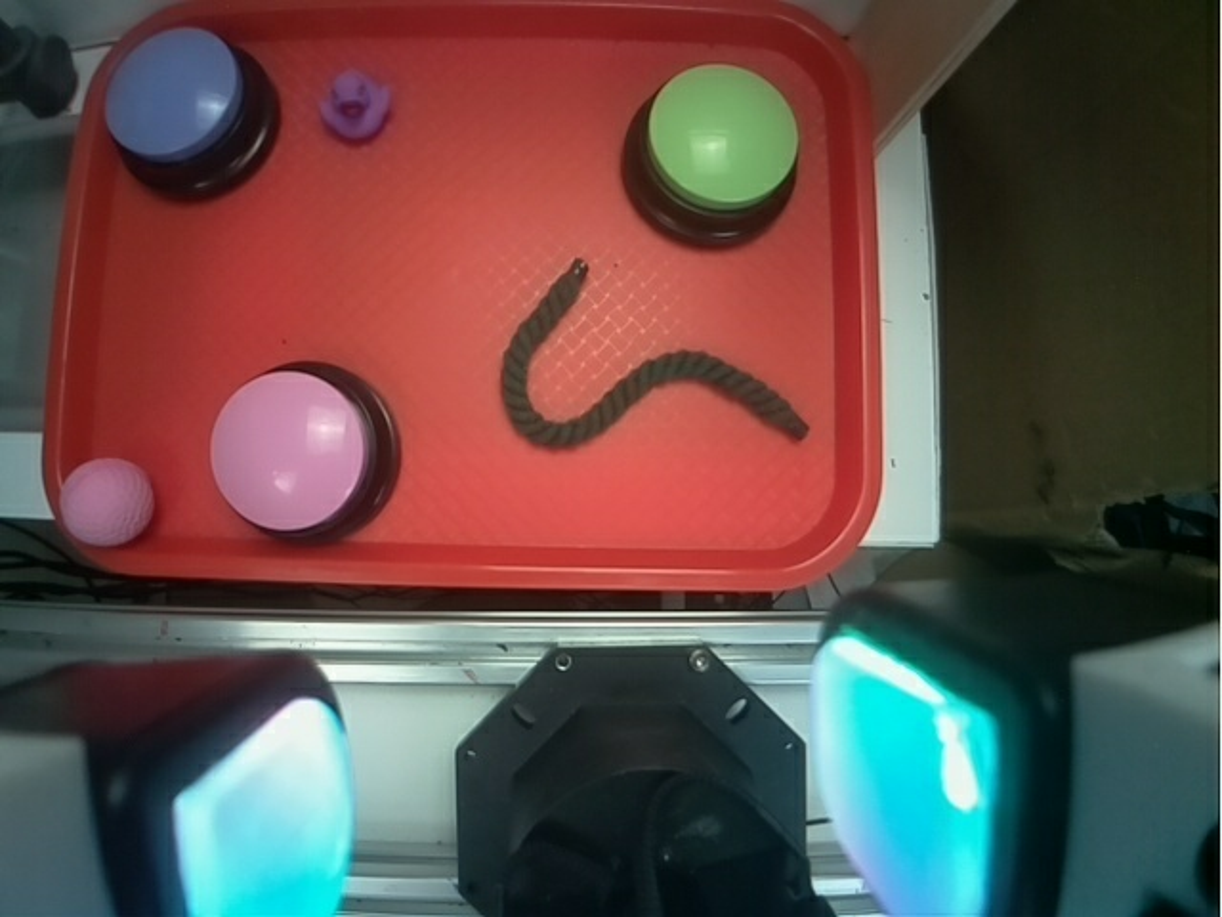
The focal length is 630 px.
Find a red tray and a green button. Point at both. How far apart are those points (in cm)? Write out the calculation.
Red tray: pixel (841, 289), depth ≈ 31.3 cm
Green button: pixel (722, 128), depth ≈ 28.5 cm
Offset in the image plane ≈ 9.3 cm
Depth offset = 31.3 - 28.5 = 2.8 cm
Straight-line distance = sqrt(offset in the image plane^2 + depth offset^2) = sqrt(9.3^2 + 2.8^2) = 9.7 cm
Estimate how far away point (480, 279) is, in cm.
31.1
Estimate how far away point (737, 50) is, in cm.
32.2
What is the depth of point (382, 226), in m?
0.31
